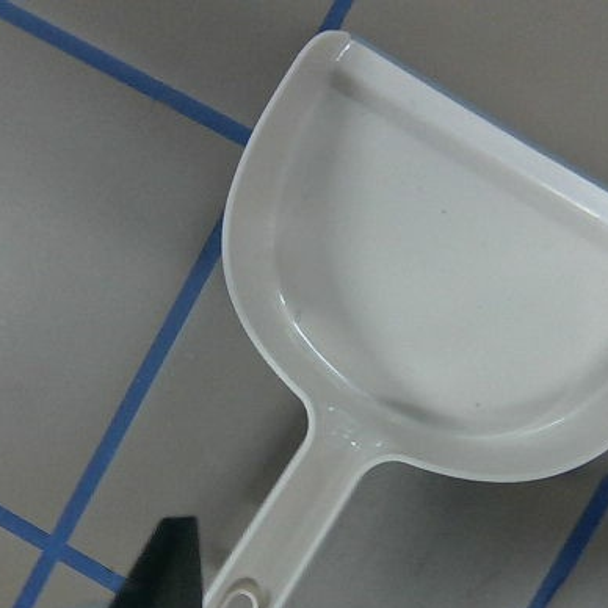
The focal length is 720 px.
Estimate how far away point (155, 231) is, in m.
0.39
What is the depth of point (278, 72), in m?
0.39
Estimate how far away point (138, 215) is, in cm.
39.4
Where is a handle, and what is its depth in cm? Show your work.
Location: (268, 560)
Opposite edges: (240, 540), (298, 578)
Apparent size = √((298 - 240)² + (578 - 540)²) = 69 px
Actual size ≈ 3.4 cm
Distance = focal length × actual size / apparent size = 720 × 3.4 / 69 = 35.5 cm
